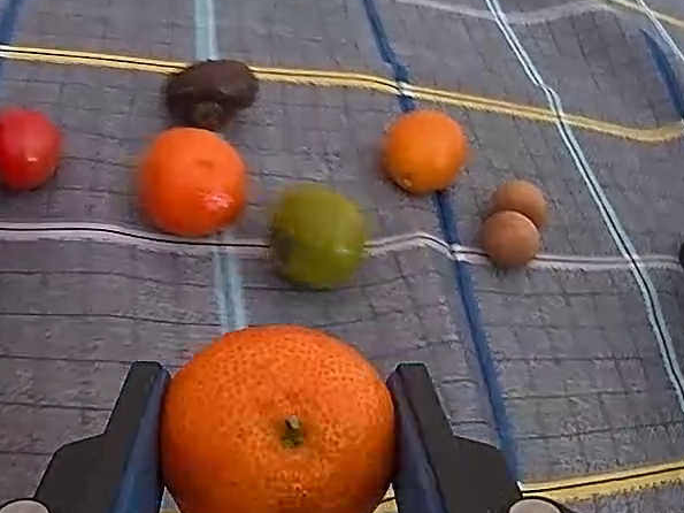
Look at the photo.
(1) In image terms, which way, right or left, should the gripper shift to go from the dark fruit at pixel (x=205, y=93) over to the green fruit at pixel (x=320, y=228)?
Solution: Right.
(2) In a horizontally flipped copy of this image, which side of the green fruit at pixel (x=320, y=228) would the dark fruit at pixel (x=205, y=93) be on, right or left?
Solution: Right.
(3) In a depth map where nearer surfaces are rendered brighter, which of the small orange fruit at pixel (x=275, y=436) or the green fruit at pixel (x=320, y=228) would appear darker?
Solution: The green fruit.
